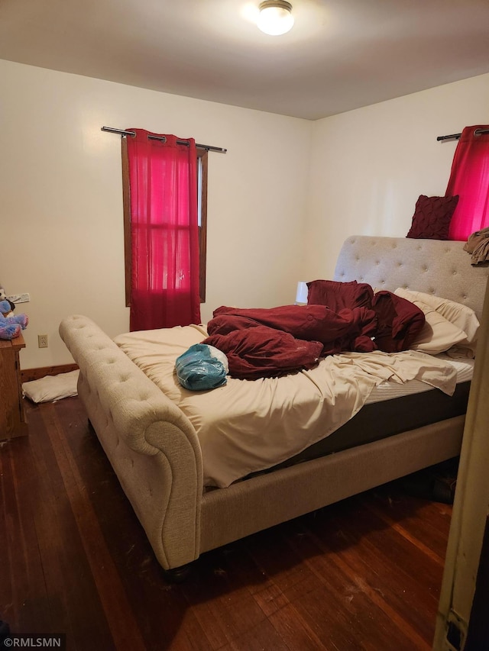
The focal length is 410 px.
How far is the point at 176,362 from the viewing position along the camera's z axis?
77.2 inches

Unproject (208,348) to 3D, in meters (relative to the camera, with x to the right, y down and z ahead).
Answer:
(-0.18, 0.11, 2.02)

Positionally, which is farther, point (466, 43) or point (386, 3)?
point (466, 43)

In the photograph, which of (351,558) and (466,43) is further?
(466,43)

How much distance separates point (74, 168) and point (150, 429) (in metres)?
2.72

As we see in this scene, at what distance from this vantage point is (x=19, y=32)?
241 centimetres

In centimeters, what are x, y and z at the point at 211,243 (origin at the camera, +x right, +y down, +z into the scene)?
(-32, -80, 400)

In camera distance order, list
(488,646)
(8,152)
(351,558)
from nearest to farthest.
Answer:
(488,646), (351,558), (8,152)

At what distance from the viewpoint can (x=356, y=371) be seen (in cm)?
205

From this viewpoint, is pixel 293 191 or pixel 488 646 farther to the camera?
pixel 293 191

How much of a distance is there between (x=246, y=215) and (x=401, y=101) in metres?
1.66

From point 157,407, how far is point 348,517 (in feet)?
3.99

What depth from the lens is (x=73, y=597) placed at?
1.49 meters

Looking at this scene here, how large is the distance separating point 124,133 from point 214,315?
184 centimetres

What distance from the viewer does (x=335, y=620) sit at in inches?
57.1

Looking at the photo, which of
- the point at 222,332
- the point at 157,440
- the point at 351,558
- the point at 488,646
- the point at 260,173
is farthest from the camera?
the point at 260,173

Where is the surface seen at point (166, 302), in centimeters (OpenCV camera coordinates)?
(-71, -21, 374)

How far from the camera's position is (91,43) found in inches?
99.5

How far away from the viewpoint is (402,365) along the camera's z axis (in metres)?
2.15

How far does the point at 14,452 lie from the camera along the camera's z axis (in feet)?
7.81

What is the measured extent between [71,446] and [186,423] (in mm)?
1435

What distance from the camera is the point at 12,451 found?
2395 mm

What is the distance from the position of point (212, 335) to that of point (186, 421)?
0.98 metres
